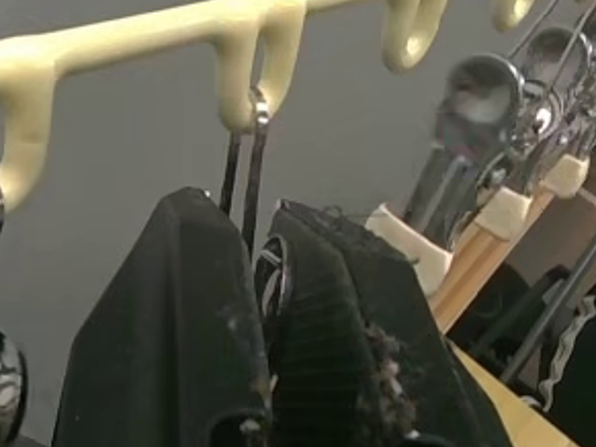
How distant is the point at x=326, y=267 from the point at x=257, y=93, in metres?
0.045 metres
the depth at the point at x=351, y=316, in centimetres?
7.6 centimetres
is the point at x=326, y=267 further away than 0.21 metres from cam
nope
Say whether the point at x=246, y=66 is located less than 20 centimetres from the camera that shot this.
yep
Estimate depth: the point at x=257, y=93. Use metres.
0.120 metres
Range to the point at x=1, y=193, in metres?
0.092 metres
